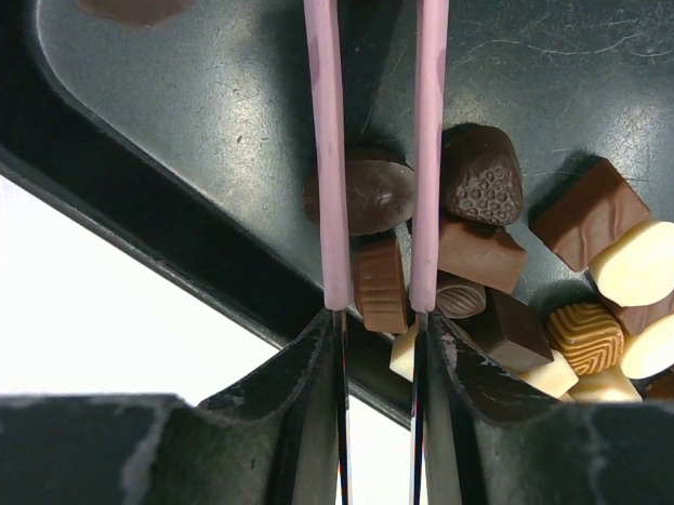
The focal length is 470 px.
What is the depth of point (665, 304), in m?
0.180
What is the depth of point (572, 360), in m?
0.187
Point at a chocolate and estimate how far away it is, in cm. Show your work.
Location: (598, 210)
Edges: (553, 251), (628, 184)
Apparent size = √((628 − 553)² + (251 − 184)²) = 101 px
Physical size ≈ 3.2 cm
Depth = focal length × physical size / apparent size = 470 × 3.2 / 101 = 14.9 cm
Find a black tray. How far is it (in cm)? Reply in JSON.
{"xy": [143, 123], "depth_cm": 13.4}
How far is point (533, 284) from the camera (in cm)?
18.7
